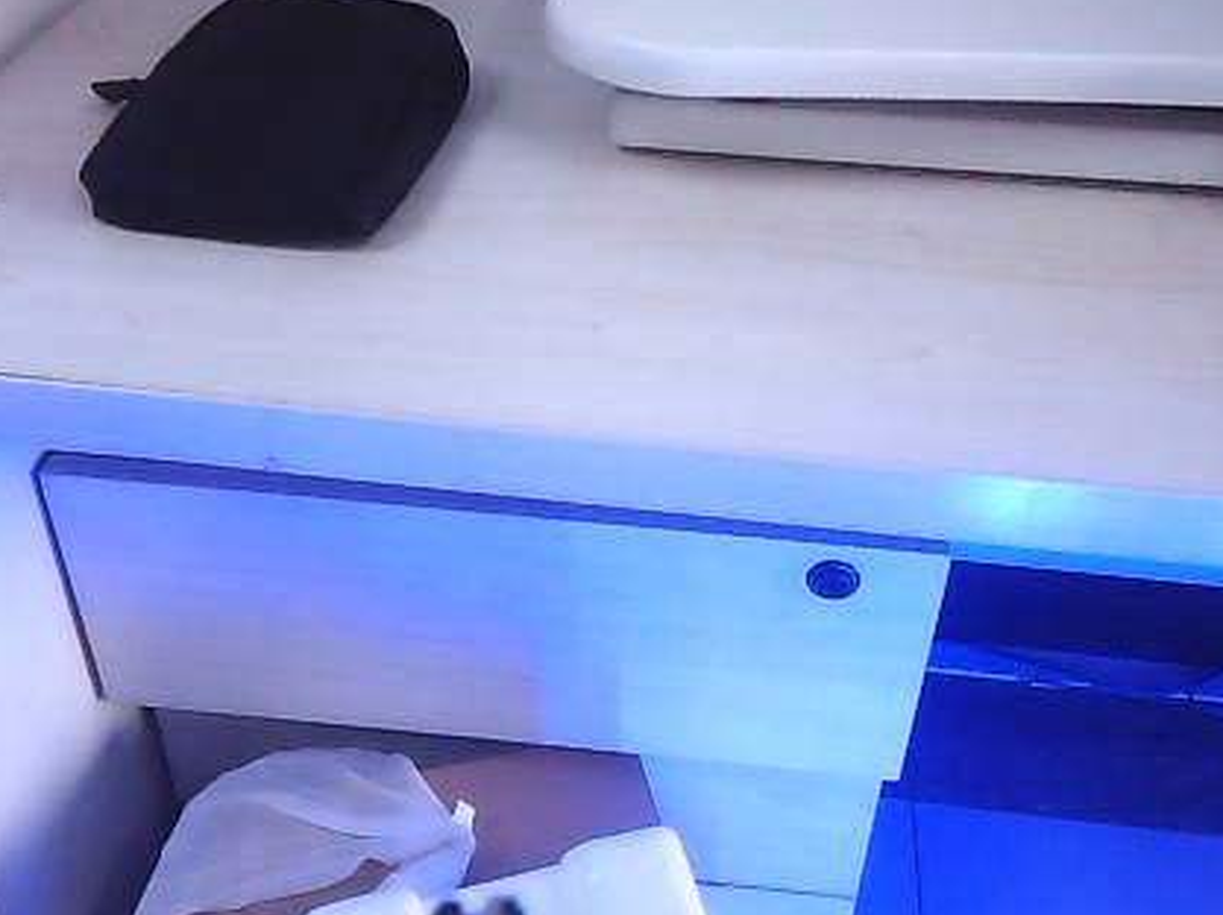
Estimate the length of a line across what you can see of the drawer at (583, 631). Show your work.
Physical size ~ 38.7 cm
Endpoints: (66, 577), (923, 668)
Size in pixels = sqrt((923 - 66)**2 + (668 - 577)**2) = 862 px
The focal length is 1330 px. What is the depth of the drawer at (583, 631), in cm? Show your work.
Depth = focal length * physical size / size in pixels = 1330 * 38.7 / 862 = 59.7 cm
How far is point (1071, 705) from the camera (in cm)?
122.8
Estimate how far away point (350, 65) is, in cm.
47.4
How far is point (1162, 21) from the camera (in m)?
0.45
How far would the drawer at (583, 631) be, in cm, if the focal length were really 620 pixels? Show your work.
Depth = focal length * physical size / size in pixels = 620 * 38.7 / 862 = 27.8 cm
